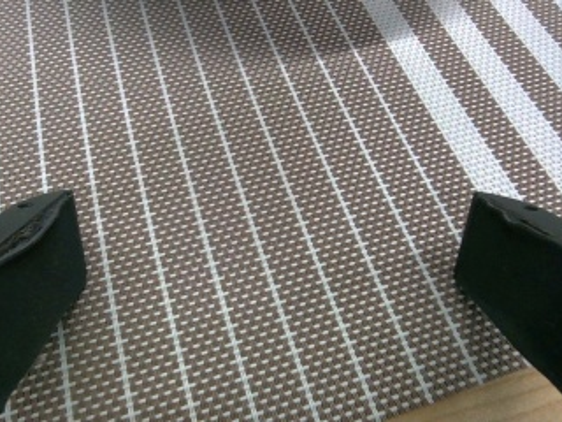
Looking at this photo, what's the depth of the woven placemat at x=260, y=203? Report lengths in inches. Number only. -> 4.0
Looking at this photo, what's the depth of the surface at x=57, y=238? Report lengths in inches. Number only. -> 2.8
Looking at this photo, what's the depth of the surface at x=320, y=34? Report lengths in inches. Number only. -> 5.1
Looking at this photo, what's the depth of the surface at x=58, y=180? Report lengths in inches. Number only. -> 3.9
Looking at this photo, what's the depth of the surface at x=202, y=217? Report lengths in inches. Number only. -> 3.9
Looking at this photo, what's the depth of the surface at x=309, y=238? Report lengths in inches. Number only. -> 3.9
